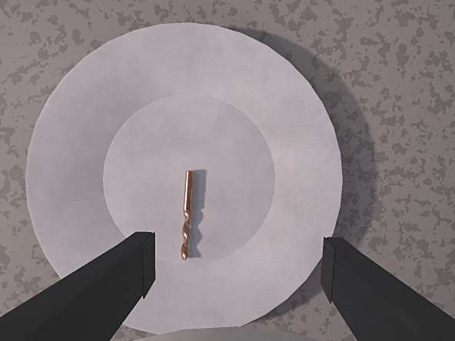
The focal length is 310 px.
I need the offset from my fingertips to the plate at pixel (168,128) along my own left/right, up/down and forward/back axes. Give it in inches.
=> 2.3 inches to the left; 2.2 inches up; 5.1 inches forward
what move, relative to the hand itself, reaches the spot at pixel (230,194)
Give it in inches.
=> 0.4 inches to the left; 0.1 inches up; 4.9 inches forward
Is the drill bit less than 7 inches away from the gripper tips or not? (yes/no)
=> yes
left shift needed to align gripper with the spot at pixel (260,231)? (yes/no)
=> no
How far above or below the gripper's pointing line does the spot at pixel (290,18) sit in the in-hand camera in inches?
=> 5.9 inches up
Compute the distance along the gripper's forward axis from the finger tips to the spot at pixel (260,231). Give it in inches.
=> about 4.7 inches
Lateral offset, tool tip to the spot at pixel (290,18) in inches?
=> 1.7 inches to the right
